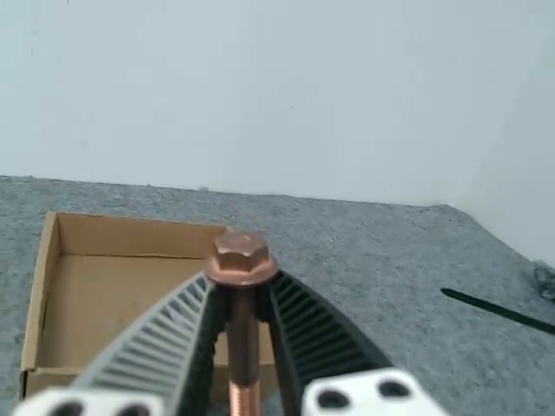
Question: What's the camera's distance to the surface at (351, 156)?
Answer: Approximately 70.6 cm

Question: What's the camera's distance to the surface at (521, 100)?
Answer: Approximately 74.7 cm

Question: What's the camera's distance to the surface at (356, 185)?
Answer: Approximately 74.8 cm

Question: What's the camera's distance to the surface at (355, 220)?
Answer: Approximately 66.1 cm

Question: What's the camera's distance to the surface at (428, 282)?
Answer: Approximately 56.5 cm

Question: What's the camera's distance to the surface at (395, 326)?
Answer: Approximately 46.9 cm

